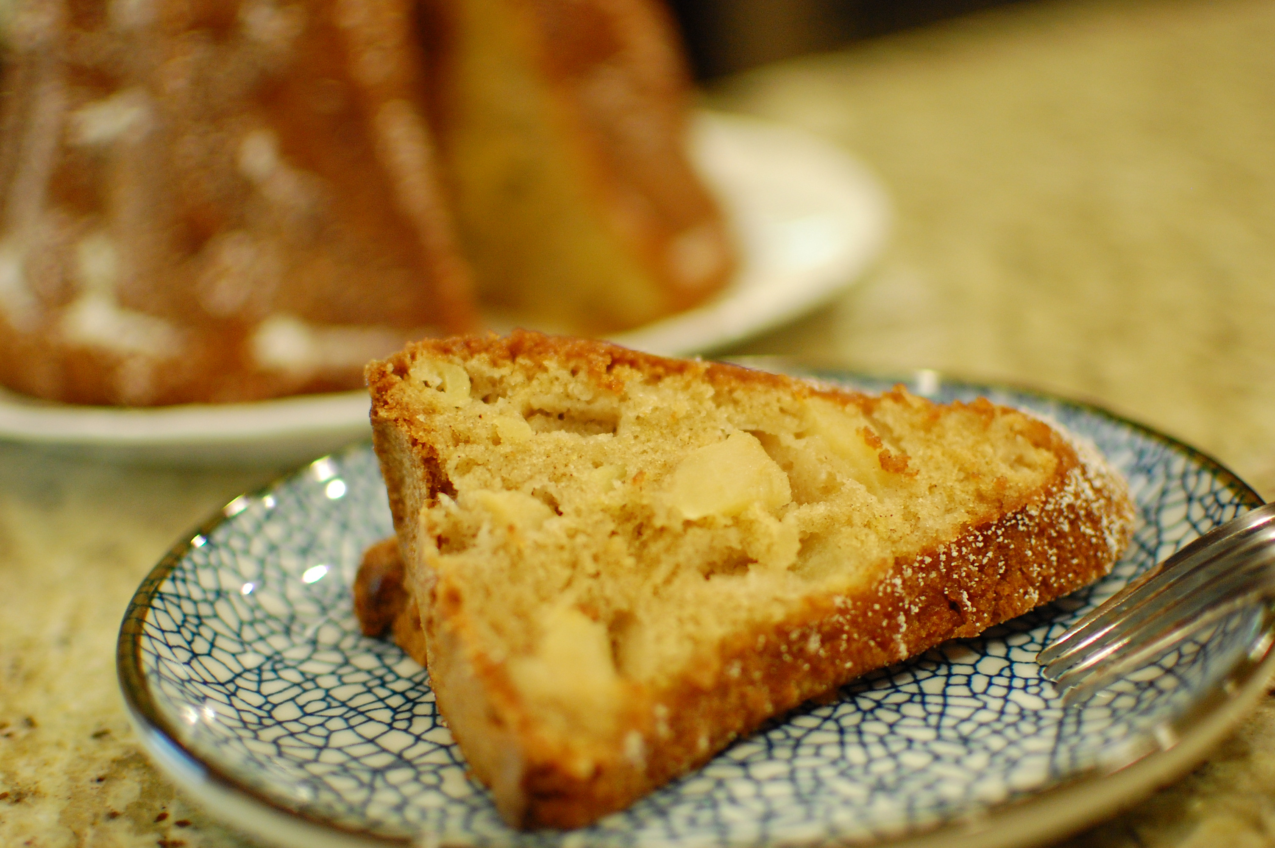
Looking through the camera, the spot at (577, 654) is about 8in away.
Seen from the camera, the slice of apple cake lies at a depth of 8in.
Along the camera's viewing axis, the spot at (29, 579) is 11in out.
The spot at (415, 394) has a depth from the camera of 9in.
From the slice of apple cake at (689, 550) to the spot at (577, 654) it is 1in.
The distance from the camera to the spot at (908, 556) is 9in.
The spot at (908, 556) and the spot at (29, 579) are 7in apart.
